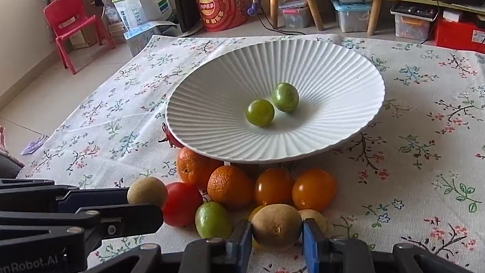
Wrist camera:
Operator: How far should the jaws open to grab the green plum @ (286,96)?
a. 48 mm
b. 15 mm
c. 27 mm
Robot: c.
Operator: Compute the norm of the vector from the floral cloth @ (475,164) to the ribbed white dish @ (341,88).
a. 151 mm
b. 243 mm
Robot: a.
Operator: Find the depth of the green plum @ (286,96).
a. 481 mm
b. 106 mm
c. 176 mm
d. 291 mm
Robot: d.
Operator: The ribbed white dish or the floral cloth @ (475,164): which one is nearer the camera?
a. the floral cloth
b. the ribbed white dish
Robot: a.
